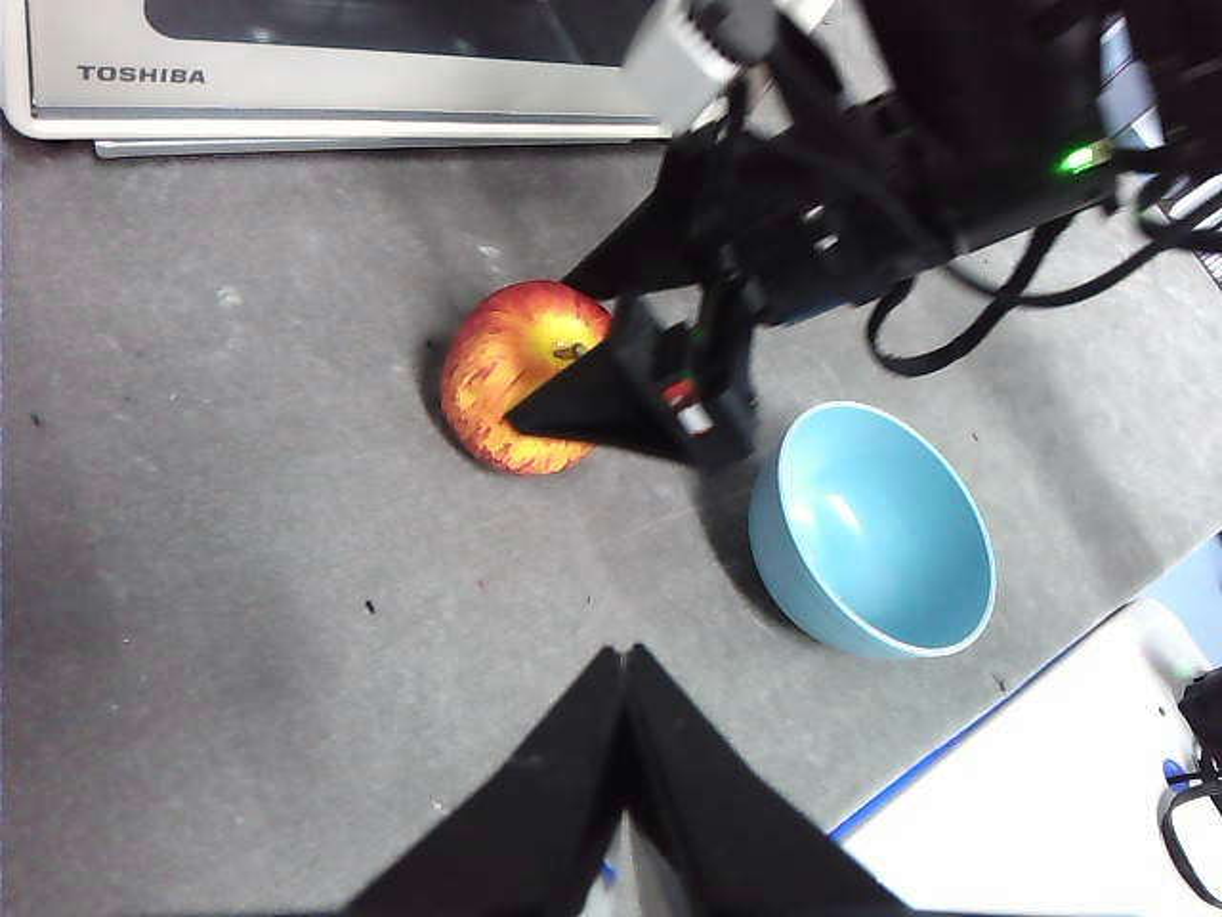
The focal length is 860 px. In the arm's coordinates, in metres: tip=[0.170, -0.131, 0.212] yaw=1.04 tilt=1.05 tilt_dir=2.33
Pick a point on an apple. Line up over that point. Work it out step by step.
Apple: pixel (512, 367)
Spot straight below the gripper: (354, 902)
Offset right in the image ≈ 0.015 m
Offset up in the image ≈ 0.169 m
Image right, in the arm's axes = (cos(yaw), sin(yaw)) = (cos(1.04), sin(1.04)) = (0.506, 0.862)
Image up, in the arm's axes = (-sin(yaw), cos(yaw)) = (-0.862, 0.506)
Move = offset right · image right + offset up · image up = 0.015 · (0.506, 0.862) + 0.169 · (-0.862, 0.506) = (-0.138, 0.098) m
Target = tip + move = (0.170, -0.131) + (-0.138, 0.098) = (0.032, -0.033) m
Length of the move = √((-0.138)² + 0.098²) = 0.169 m
Lined up before the move (within 0.02 m)? 0.169 ≥ 0.02, so no
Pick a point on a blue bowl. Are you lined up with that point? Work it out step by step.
Blue bowl: pixel (871, 532)
Spot straight below the gripper: (354, 902)
Offset right in the image ≈ 0.225 m
Offset up in the image ≈ 0.180 m
Image right, in the arm's axes = (cos(yaw), sin(yaw)) = (cos(1.04), sin(1.04)) = (0.506, 0.862)
Image up, in the arm's axes = (-sin(yaw), cos(yaw)) = (-0.862, 0.506)
Move = offset right · image right + offset up · image up = 0.225 · (0.506, 0.862) + 0.180 · (-0.862, 0.506) = (-0.041, 0.285) m
Target = tip + move = (0.170, -0.131) + (-0.041, 0.285) = (0.129, 0.154) m
Length of the move = √((-0.041)² + 0.285²) = 0.288 m
Lined up (within 0.02 m)? 0.288 ≥ 0.02, so no
